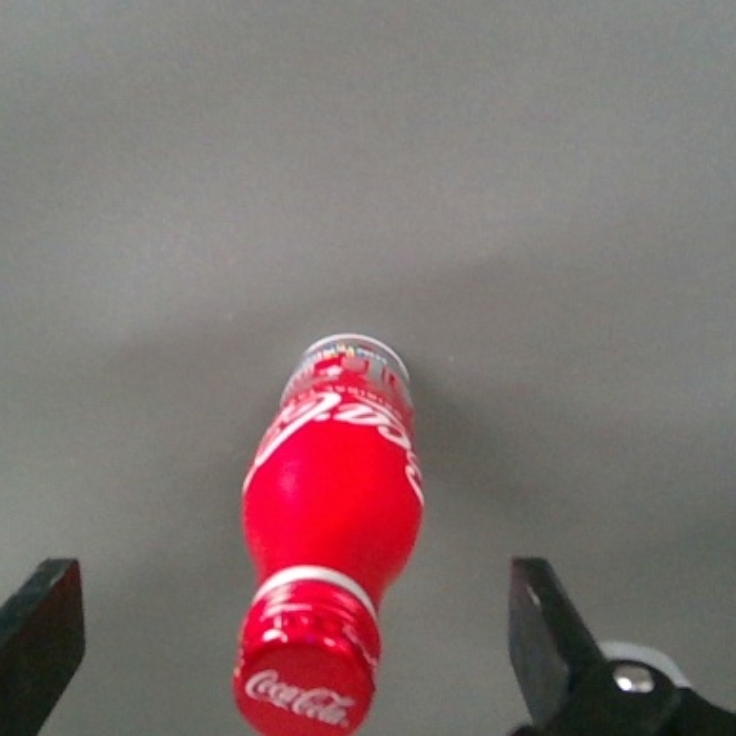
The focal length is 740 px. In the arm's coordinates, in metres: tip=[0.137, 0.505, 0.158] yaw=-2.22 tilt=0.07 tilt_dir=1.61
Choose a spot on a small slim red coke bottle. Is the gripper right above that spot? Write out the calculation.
Small slim red coke bottle: at (331, 495)
Going straight down, the gripper lands at: (288, 571)
Gap right in the image ~ 0.007 m
Gap up in the image ~ 0.002 m
Image right, in the arm's axes = (cos(yaw), sin(yaw)) = (cos(-2.22), sin(-2.22)) = (-0.605, -0.797)
Image up, in the arm's axes = (-sin(yaw), cos(yaw)) = (0.797, -0.605)
Move = gap right * image right + gap up * image up = 0.007 * (-0.605, -0.797) + 0.002 * (0.797, -0.605) = (-0.003, -0.007) m
Target = tip + move = (0.137, 0.505) + (-0.003, -0.007) = (0.134, 0.498) m
Length of the move = sqrt((-0.003)**2 + (-0.007)**2) = 0.008 m
Lined up (within 0.02 m)? 0.008 < 0.02, so yes
